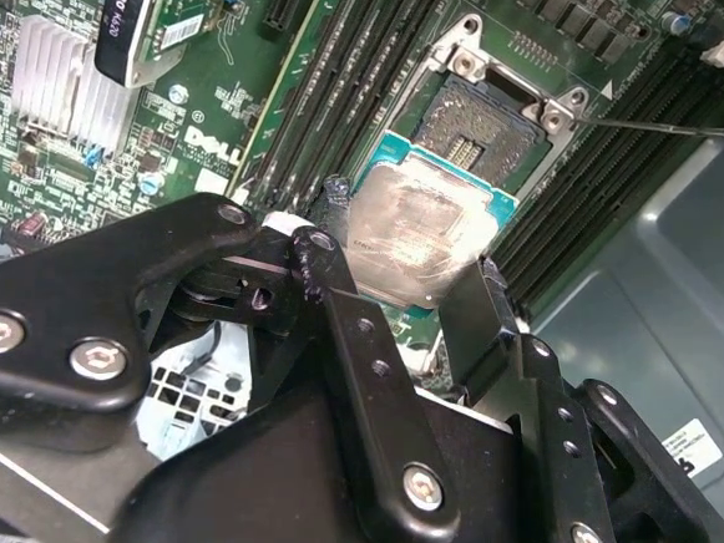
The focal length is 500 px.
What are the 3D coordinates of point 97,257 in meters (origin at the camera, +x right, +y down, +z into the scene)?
(-0.041, -0.002, 0.077)

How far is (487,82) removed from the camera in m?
0.20

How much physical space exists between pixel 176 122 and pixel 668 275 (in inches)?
8.82

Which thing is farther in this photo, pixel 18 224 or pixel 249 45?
pixel 18 224

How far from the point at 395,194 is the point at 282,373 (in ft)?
0.20

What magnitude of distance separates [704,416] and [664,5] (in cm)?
15.6

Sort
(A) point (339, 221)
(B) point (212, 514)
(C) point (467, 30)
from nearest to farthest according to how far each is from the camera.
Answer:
(B) point (212, 514) → (A) point (339, 221) → (C) point (467, 30)

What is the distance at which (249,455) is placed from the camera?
0.06 meters

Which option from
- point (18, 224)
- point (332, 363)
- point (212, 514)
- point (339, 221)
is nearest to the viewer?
point (212, 514)

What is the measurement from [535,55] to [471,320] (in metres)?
0.13

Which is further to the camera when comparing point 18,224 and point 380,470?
point 18,224

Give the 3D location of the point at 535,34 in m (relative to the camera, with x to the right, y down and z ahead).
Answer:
(0.069, -0.094, 0.195)

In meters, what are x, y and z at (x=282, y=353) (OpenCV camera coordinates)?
(-0.017, 0.017, 0.103)

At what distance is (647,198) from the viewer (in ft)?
0.77

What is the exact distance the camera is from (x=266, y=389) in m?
0.10

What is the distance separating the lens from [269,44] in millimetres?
200

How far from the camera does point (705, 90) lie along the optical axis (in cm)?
20.3

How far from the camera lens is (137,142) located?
224 mm

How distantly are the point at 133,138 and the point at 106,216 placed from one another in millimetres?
45

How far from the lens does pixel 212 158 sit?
22.8 cm

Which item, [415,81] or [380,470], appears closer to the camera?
[380,470]

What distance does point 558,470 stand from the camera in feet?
0.25

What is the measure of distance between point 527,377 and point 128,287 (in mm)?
77
